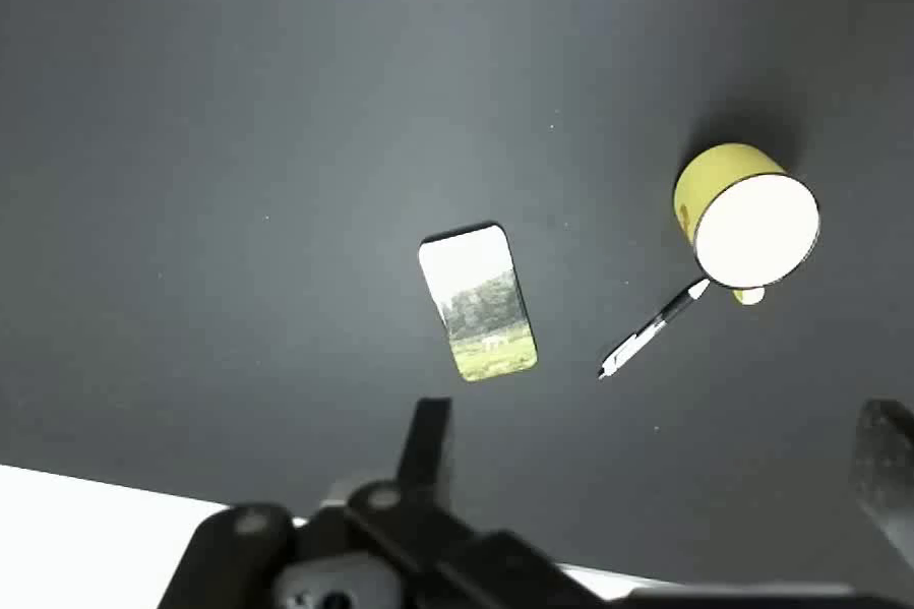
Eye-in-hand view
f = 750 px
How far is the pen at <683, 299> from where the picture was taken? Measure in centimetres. About 68.3 centimetres
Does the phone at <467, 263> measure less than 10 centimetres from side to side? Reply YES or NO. YES
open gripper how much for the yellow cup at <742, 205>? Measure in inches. About 4.6 inches
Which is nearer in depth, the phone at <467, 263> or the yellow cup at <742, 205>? The yellow cup
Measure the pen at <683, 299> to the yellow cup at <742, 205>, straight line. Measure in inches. About 6.0 inches
